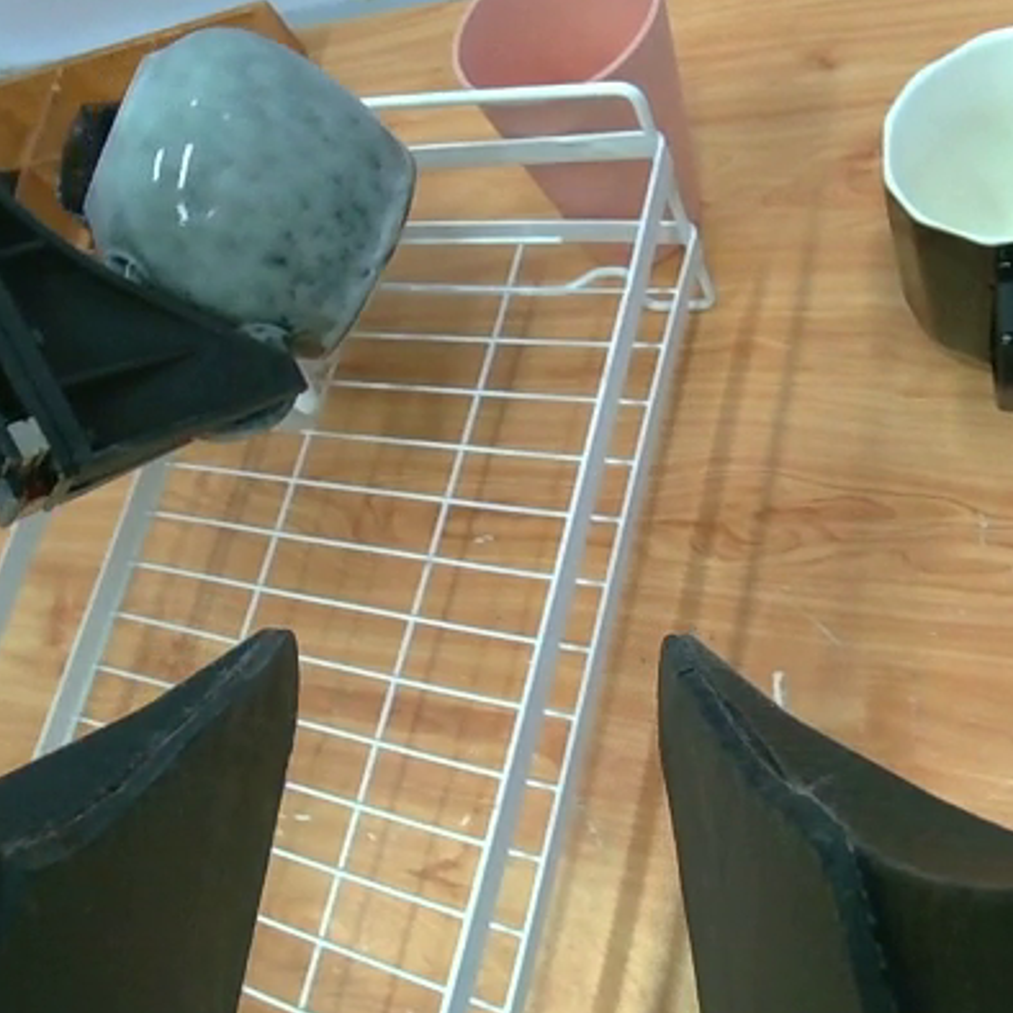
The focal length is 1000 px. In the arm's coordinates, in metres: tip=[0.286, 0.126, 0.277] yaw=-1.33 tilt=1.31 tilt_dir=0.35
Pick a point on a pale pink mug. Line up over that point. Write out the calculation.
Pale pink mug: pixel (579, 11)
Going straight down, the gripper lands at: (764, 856)
Gap right in the picture ~ -0.025 m
Gap up in the picture ~ 0.334 m
Picture right, in the arm's axes = (cos(yaw), sin(yaw)) = (cos(-1.33), sin(-1.33)) = (0.238, -0.971)
Picture up, in the arm's axes = (-sin(yaw), cos(yaw)) = (0.971, 0.238)
Move = gap right * picture right + gap up * picture up = -0.025 * (0.238, -0.971) + 0.334 * (0.971, 0.238) = (0.318, 0.104) m
New position = tip + move = (0.286, 0.126) + (0.318, 0.104) = (0.604, 0.230) m
Length of the move = sqrt(0.318**2 + 0.104**2) = 0.335 m
Lined up before moving (within 0.02 m)? 0.335 >= 0.02, so no
